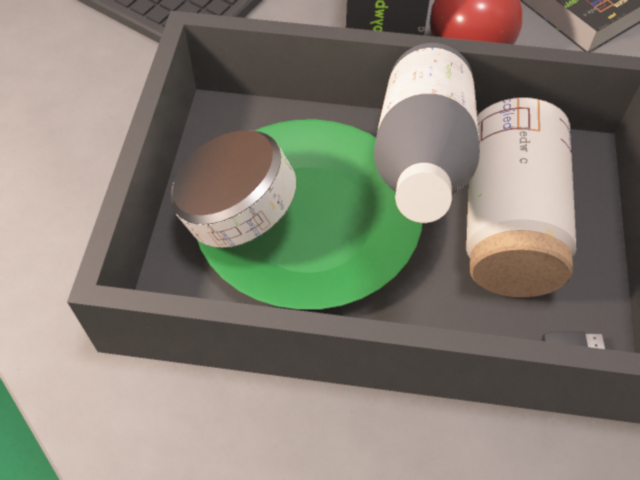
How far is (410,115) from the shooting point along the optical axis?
441 mm

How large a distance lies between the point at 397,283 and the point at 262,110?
19.6cm

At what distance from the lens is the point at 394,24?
1.978 ft

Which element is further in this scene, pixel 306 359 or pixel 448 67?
pixel 448 67

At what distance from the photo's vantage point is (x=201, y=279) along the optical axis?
1.779 ft

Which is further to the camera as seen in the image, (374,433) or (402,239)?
(402,239)

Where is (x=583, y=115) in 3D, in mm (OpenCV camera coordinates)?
(213, -101, 604)

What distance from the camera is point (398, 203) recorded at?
0.409 meters

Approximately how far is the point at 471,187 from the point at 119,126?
29.5 centimetres

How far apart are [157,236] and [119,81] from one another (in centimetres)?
17.0

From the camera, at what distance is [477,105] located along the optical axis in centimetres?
61.1

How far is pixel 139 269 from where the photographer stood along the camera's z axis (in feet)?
1.777

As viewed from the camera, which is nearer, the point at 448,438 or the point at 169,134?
the point at 448,438

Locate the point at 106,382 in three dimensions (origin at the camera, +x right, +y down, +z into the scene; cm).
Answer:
(-14.4, 9.6, 50.3)

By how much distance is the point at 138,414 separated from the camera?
1.613 ft

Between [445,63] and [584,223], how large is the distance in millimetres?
166

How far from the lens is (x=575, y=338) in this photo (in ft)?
1.670

